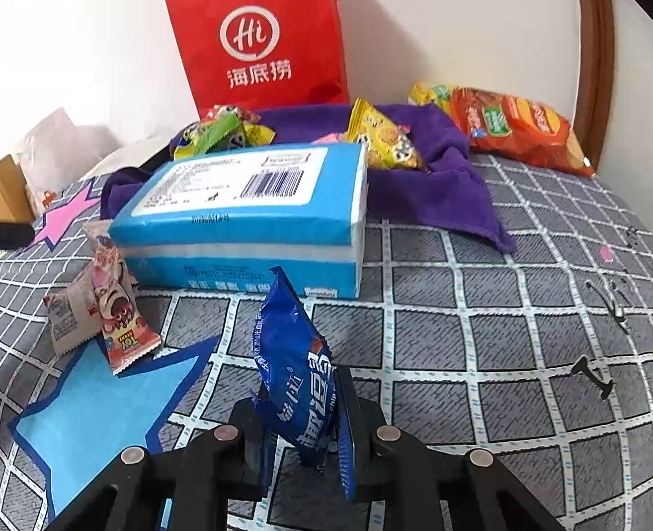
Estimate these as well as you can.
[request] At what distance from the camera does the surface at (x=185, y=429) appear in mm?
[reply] 114mm.
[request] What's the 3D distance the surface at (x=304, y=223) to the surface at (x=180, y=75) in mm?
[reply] 542mm.
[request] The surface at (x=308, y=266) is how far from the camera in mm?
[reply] 151mm.
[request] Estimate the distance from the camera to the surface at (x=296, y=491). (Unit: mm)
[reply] 92mm.
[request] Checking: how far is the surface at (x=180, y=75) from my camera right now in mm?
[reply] 455mm.
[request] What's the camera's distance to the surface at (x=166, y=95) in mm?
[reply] 481mm.
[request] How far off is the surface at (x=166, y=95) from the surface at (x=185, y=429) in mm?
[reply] 611mm.
